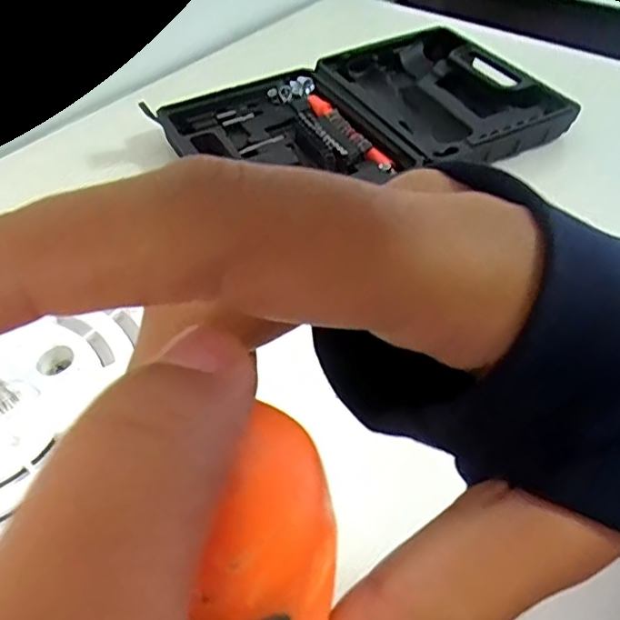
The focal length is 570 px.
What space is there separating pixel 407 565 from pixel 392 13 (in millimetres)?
873

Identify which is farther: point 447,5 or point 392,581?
point 447,5

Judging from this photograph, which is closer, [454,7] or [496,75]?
[496,75]

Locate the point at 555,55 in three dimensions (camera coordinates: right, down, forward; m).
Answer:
(0.303, -0.314, 0.702)

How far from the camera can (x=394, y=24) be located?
82.2 centimetres

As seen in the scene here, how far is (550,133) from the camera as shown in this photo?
1.724 feet

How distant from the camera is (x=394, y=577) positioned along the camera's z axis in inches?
3.21

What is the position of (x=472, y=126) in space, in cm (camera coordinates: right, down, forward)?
(15.0, -16.9, 52.6)

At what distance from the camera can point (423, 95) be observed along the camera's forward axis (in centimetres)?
57.9

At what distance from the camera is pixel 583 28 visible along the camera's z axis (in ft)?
2.400

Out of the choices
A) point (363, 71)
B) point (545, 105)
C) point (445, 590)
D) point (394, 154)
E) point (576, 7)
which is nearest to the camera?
point (445, 590)

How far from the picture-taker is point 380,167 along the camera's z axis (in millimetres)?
482

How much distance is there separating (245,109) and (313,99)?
0.069m

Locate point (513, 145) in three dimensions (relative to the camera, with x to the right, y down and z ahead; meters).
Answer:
(0.184, -0.149, 0.516)

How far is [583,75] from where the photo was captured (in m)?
0.687

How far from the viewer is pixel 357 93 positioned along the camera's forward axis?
55.9 centimetres

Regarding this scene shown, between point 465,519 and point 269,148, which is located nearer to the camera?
point 465,519

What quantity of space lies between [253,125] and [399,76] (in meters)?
0.178

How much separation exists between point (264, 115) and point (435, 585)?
54.2cm

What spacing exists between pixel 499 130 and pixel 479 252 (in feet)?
1.658

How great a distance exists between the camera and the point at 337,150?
1.586 feet

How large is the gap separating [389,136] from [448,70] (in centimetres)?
15.6

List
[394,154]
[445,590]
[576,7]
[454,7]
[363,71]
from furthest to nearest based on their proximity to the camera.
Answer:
[454,7] → [576,7] → [363,71] → [394,154] → [445,590]
